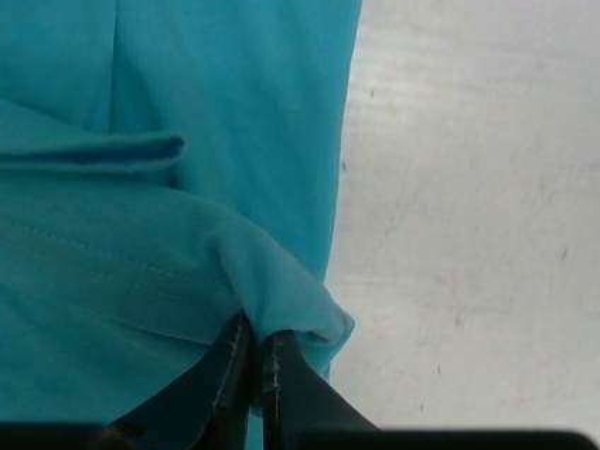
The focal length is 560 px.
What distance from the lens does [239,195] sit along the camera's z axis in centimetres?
17.5

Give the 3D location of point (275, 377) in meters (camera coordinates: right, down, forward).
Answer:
(-0.005, 0.029, 0.104)

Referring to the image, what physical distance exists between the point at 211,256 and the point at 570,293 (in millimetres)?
151

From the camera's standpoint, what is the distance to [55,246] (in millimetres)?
150

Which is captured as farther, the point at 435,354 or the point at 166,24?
the point at 435,354

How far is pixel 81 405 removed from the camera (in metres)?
0.171

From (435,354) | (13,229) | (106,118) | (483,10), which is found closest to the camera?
(13,229)

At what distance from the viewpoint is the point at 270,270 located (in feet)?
0.452

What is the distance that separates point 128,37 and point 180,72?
0.018 meters

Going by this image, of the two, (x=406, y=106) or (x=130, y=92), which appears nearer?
(x=130, y=92)

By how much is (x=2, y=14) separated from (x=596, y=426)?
0.878 ft

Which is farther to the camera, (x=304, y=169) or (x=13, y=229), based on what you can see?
(x=304, y=169)

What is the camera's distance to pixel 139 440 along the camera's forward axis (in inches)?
2.70

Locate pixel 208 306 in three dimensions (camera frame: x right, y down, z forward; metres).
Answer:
(-0.025, 0.022, 0.151)

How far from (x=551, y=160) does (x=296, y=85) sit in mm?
100

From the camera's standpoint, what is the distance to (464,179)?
204 mm

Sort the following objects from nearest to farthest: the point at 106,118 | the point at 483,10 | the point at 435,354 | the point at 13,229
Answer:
the point at 13,229, the point at 106,118, the point at 483,10, the point at 435,354

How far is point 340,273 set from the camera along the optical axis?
0.203 metres

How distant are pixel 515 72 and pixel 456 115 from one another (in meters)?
0.025

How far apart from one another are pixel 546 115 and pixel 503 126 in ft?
0.055

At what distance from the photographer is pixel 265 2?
0.562ft

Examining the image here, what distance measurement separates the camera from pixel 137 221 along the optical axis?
5.87 inches

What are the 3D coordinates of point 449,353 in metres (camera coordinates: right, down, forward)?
(0.058, 0.050, 0.216)
